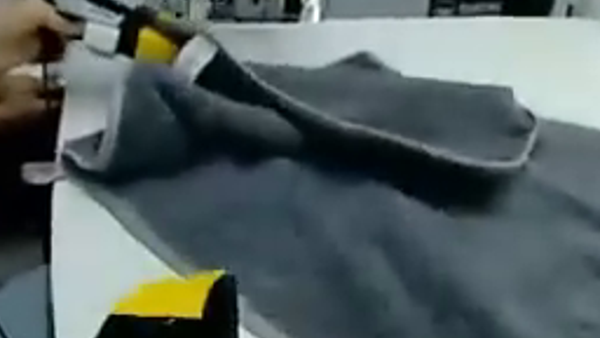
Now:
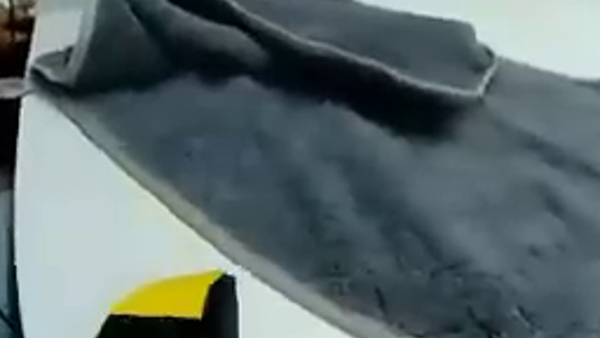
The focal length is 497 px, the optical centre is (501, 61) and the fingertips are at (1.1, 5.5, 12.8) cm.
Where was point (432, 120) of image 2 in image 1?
[475, 193]
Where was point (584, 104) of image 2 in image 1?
out of view
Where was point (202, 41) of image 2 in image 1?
[234, 124]
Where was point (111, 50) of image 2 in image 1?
[141, 137]
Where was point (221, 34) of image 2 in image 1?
[252, 116]
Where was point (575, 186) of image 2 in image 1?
out of view
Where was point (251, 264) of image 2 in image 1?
out of view
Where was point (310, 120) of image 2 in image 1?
[349, 202]
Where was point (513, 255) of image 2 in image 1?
[566, 332]
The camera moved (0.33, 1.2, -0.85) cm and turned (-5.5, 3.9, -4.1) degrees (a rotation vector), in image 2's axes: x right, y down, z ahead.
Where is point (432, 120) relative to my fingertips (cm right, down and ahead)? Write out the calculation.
Match in image 1: (475, 193)
Lens distortion: too large to triangulate
Estimated depth ≈ 30.4 cm
Right of the camera = (x - centre x) × depth / focal length = (432 - 501) × 30.4 / 497 = -4.2 cm
Down from the camera = (y - centre y) × depth / focal length = (120 - 61) × 30.4 / 497 = 3.6 cm
Offset = (right, down, depth) - fingertips = (-4.2, 3.6, 30.4) - (1.1, 5.5, 12.8) = (-5.3, -1.9, 17.6) cm
Between the fingers? no
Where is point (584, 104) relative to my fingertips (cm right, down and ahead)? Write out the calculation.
Match in image 1: out of view, so can't triangulate
Estimated depth ≈ 38.8 cm
Right of the camera = (x - centre x) × depth / focal length = (584 - 501) × 38.8 / 497 = 6.5 cm
Down from the camera = (y - centre y) × depth / focal length = (104 - 61) × 38.8 / 497 = 3.4 cm
Offset = (right, down, depth) - fingertips = (6.5, 3.4, 38.8) - (1.1, 5.5, 12.8) = (5.4, -2.1, 26.0) cm
Between the fingers? no
